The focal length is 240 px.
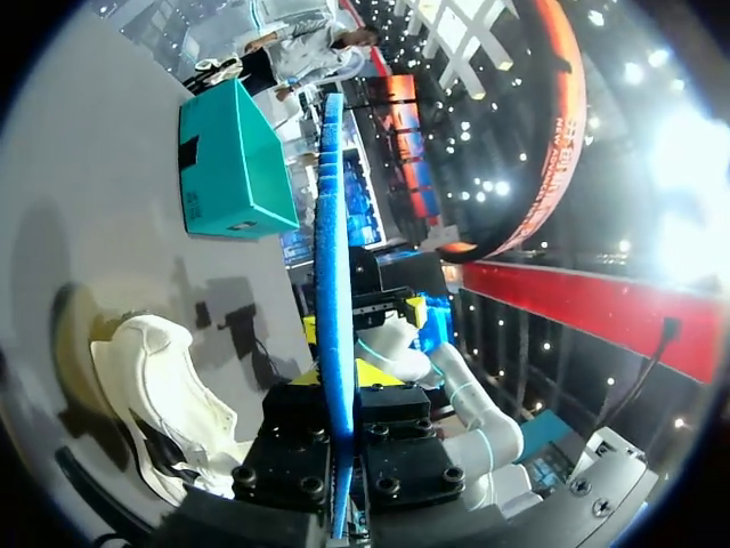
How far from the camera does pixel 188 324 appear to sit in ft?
1.009

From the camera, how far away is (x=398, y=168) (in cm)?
557.7

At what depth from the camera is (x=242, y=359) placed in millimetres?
448

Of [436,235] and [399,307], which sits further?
[436,235]

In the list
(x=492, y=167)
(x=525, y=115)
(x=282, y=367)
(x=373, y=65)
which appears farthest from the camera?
(x=373, y=65)

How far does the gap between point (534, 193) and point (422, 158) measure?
3098 mm

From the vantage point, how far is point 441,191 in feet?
18.605

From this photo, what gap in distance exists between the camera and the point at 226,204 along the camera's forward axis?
13.56 inches

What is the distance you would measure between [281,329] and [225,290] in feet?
1.028

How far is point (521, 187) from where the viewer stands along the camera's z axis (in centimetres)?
347.6

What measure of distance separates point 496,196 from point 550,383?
13.322 feet

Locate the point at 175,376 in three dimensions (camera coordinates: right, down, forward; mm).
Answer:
(-184, 103, 175)

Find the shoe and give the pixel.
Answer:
(161,394)

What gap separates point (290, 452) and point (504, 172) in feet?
16.817

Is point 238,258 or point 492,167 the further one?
point 492,167

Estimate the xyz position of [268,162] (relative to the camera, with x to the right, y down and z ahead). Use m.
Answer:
(-0.285, -0.355, 0.681)

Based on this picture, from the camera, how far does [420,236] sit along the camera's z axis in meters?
5.957

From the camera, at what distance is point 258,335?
22.08 inches

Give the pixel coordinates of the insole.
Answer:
[333, 263]
